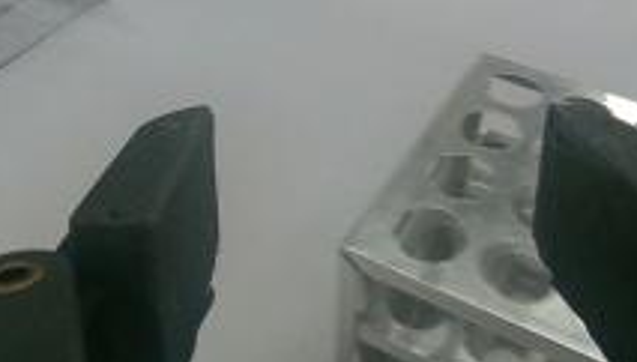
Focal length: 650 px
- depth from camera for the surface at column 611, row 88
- 33.1 centimeters, roughly.
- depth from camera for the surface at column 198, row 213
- 9.3 centimeters, roughly.
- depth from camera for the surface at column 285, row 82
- 32.8 centimeters, roughly.
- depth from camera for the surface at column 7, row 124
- 30.2 centimeters, roughly.
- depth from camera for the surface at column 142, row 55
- 34.2 centimeters, roughly.
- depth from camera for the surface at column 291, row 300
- 23.6 centimeters, roughly.
